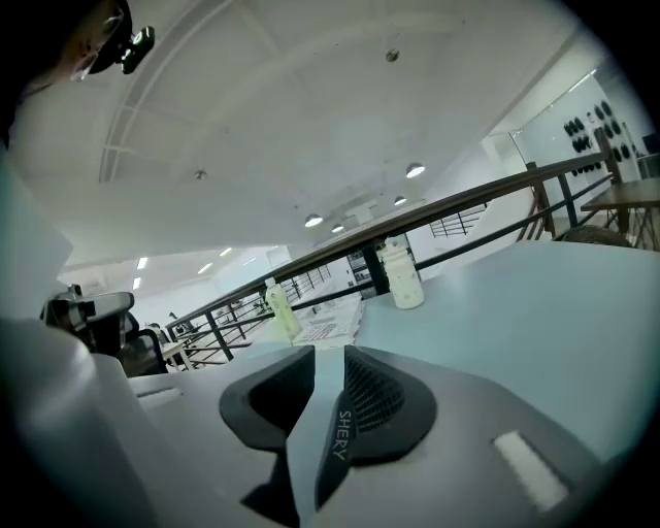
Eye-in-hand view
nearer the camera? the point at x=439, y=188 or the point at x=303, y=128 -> The point at x=303, y=128
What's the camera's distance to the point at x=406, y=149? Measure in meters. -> 4.01m
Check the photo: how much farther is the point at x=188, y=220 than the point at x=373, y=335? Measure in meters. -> 2.39m
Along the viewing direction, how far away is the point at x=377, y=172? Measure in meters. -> 4.99m
